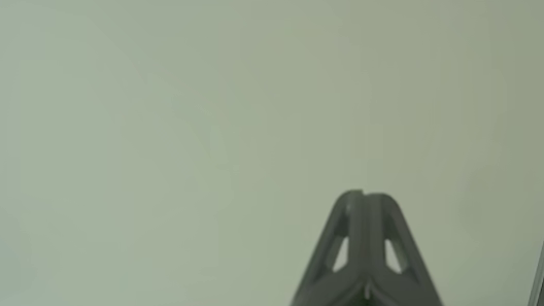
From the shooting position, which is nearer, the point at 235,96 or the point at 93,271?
the point at 235,96

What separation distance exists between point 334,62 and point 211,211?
0.353 meters

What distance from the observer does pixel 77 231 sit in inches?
37.99

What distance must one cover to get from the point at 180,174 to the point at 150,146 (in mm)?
68

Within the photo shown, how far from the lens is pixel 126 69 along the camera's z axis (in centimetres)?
79.1

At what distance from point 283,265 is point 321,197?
18.3 centimetres

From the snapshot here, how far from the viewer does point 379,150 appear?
0.839 metres

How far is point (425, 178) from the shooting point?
864mm

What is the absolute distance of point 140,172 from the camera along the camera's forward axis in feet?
2.914

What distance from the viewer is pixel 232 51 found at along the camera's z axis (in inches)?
30.13

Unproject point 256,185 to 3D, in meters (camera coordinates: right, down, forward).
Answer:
(-0.025, 0.058, 0.891)

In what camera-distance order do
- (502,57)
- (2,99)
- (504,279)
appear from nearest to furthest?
(502,57) < (2,99) < (504,279)

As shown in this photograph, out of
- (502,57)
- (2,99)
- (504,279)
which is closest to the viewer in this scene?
(502,57)

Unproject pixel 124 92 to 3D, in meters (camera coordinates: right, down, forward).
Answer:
(-0.220, -0.091, 0.811)

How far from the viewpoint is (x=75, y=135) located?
0.856 m

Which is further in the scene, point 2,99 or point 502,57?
point 2,99

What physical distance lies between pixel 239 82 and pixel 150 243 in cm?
37.2

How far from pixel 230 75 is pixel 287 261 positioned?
39.3cm

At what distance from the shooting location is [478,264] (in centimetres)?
96.8

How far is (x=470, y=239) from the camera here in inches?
36.73

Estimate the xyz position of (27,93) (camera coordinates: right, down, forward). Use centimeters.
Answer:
(-36.3, -8.9, 82.1)

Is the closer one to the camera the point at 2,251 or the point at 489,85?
the point at 489,85

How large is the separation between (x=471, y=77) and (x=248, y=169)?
39.4cm
